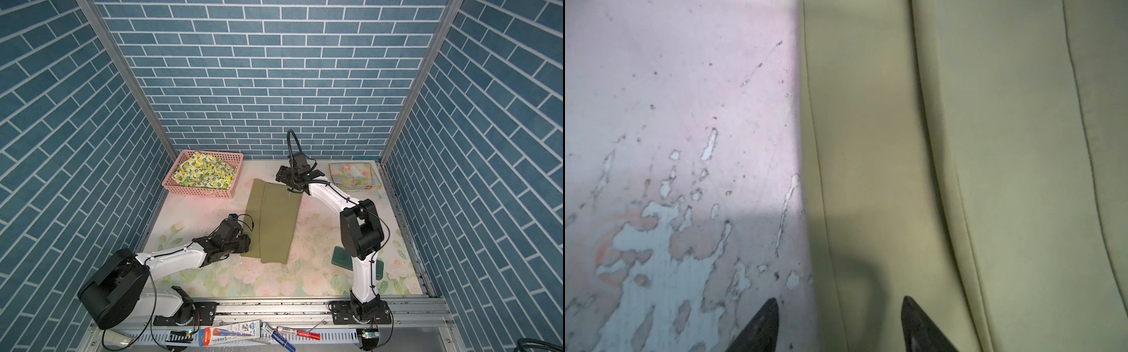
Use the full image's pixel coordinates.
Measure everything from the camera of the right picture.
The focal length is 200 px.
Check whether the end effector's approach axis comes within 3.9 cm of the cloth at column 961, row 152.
no

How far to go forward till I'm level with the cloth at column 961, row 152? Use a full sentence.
In the gripper's forward direction, the gap from the tips to the cloth at column 961, row 152 measures 5.1 cm.

